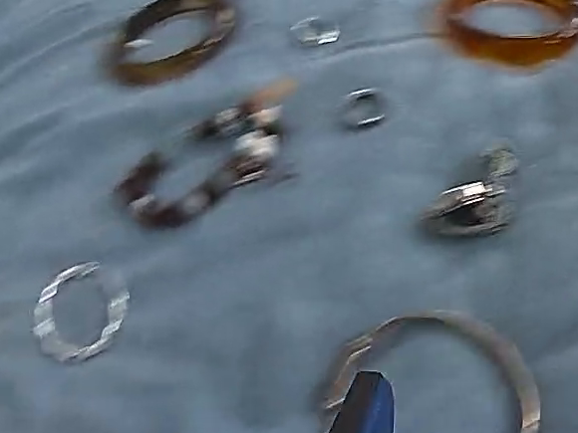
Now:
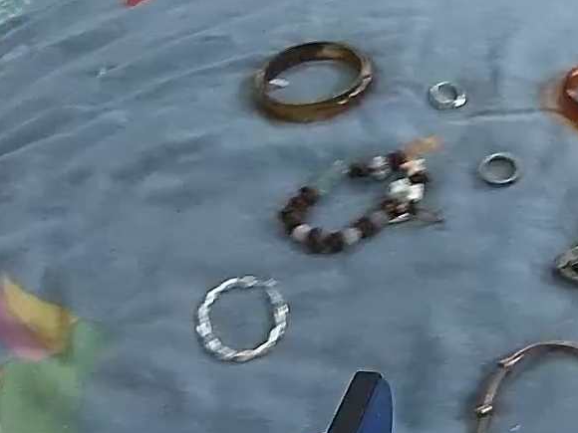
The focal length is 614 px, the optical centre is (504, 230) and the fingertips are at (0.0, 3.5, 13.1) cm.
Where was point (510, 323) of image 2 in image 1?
[366, 293]
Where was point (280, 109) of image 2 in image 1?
[134, 72]
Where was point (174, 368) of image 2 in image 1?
[15, 375]
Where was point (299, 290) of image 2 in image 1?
[139, 273]
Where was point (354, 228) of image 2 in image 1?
[197, 195]
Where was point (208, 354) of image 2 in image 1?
[45, 357]
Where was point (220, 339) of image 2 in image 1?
[59, 338]
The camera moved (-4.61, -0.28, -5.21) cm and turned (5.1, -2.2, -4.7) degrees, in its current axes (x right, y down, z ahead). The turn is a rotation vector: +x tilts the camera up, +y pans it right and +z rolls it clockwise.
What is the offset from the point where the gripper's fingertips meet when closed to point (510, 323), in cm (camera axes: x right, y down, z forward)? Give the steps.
Match in image 1: (366, 293)
Lens distortion: small
Corrected for the turn = (366, 293) rotated by (-5.1, 2.2, 4.7) degrees = (382, 337)
Shift in x = 382 - 510 = -128 px
Pixels from centre = 382 - 504 = -122 px
Depth = (focal length * move right - pixels from centre * move ahead) / shift = (614 * (-4.61) - (-122) * (-5.21)) / (-128) = (-2830.54 - 635.62) / (-128) = -3466.16 / (-128) = 27.1 cm
Right of the camera = (x - centre x) * depth / focal length = (510 - 504) * 27.1 / 614 = 0.3 cm
Down from the camera = (y - centre y) * depth / focal length = (323 - 230) * 27.1 / 614 = 4.1 cm
Offset = (right, down, depth) - fingertips = (0.3, 4.1, 27.1) - (0.0, 3.5, 13.1) = (0.3, 0.6, 14.0) cm
Between the fingers? no
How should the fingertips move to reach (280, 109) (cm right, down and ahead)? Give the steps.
Match in image 1: (134, 72)
Lens distortion: too large to triangulate
Depth ~ 33.7 cm
Right of the camera ~ -13.1 cm
Down from the camera ~ -7.0 cm
Offset = (right, down, depth) - fingertips = (-13.1, -7.0, 33.7) - (0.0, 3.5, 13.1) = (-13.1, -10.5, 20.6) cm
Between the fingers? no
